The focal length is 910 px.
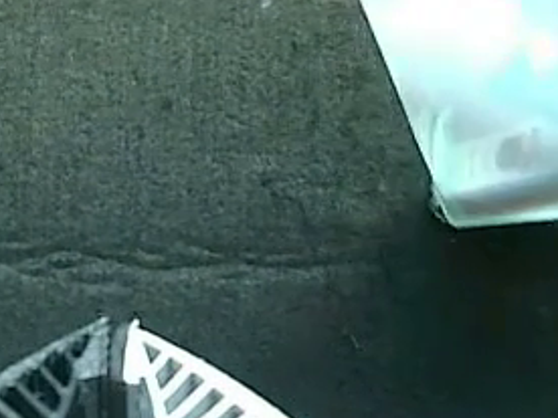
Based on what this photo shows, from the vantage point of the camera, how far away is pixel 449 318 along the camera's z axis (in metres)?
0.318

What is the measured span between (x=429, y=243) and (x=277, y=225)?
52 millimetres

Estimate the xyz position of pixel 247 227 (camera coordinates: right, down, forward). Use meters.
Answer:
(-0.011, 0.006, 0.320)

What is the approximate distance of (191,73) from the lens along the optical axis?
1.103 feet

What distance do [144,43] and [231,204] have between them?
71mm

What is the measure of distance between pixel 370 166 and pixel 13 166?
0.419 feet

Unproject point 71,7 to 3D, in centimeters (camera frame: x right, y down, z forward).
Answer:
(-7.8, -7.7, 34.1)

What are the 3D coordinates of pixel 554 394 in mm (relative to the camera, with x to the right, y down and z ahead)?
(91, 62, 315)

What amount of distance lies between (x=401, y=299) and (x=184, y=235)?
0.077m

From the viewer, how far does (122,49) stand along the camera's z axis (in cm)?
33.7

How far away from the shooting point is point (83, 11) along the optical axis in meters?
0.341

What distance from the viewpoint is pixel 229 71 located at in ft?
1.108

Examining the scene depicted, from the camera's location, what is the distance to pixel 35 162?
32.1 cm

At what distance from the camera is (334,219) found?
1.060 feet

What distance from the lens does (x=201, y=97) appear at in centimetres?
33.3

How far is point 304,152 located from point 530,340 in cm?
10.0

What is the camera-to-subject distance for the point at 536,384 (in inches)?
12.42

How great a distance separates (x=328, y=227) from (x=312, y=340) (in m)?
0.040
